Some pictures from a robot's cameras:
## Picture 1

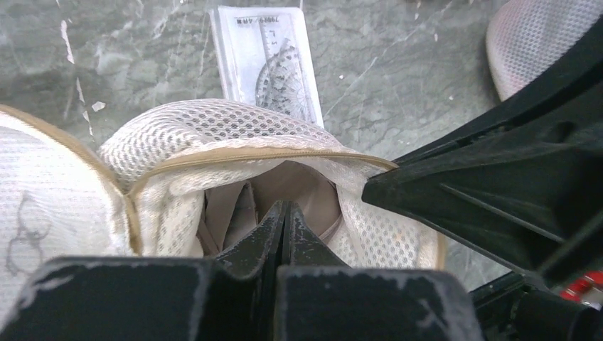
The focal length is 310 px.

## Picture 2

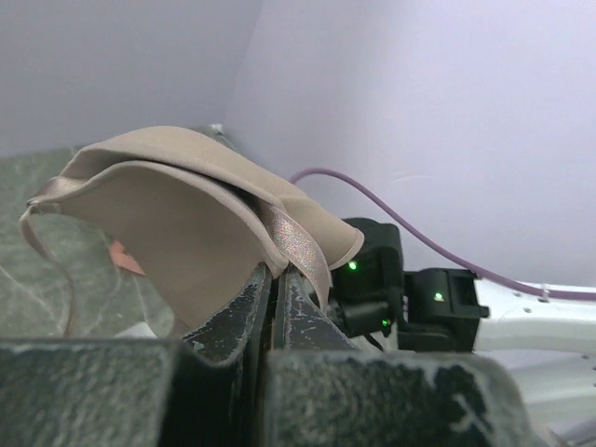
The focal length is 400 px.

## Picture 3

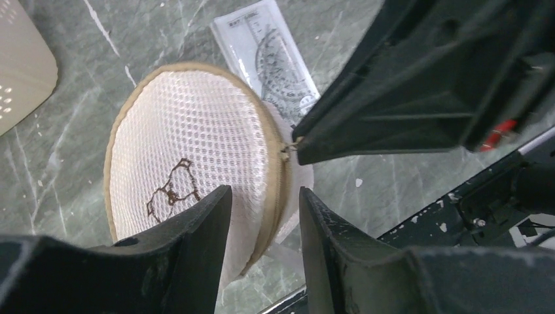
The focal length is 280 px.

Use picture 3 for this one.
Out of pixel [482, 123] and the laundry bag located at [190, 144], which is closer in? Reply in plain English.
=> The nearer one is pixel [482, 123].
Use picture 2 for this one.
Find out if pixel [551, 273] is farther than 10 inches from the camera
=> Yes.
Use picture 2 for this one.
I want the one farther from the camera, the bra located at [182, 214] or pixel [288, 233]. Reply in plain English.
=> The bra located at [182, 214] is further.
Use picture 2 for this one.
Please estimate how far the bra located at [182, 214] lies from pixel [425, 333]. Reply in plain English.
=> The distance is about 11.4 inches.
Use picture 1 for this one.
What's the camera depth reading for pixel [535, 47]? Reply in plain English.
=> Estimated at 11.3 inches.
